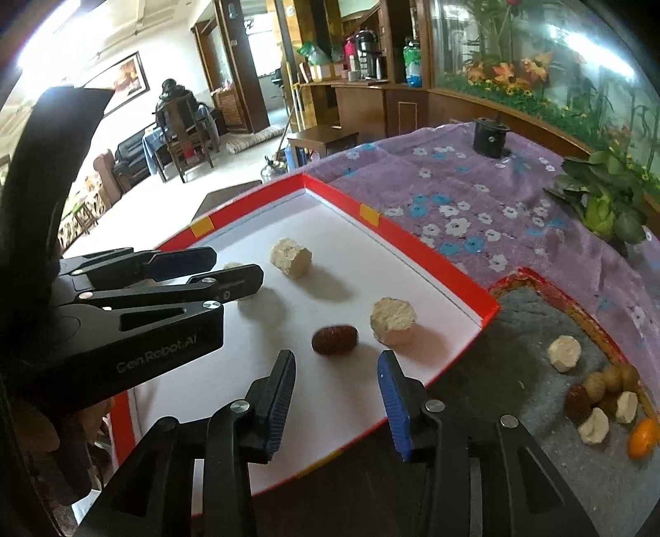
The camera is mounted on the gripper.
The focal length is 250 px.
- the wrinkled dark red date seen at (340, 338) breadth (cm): 1.8
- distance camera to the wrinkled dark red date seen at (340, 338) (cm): 15.2
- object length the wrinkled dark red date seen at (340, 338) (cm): 2.8
